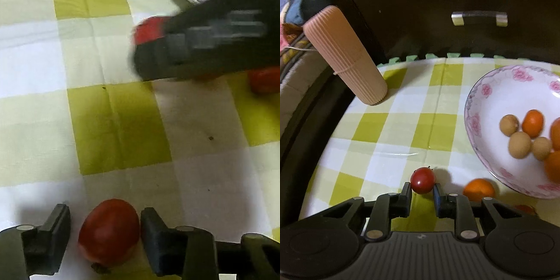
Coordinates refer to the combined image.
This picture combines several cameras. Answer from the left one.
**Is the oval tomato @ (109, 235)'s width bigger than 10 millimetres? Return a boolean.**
True

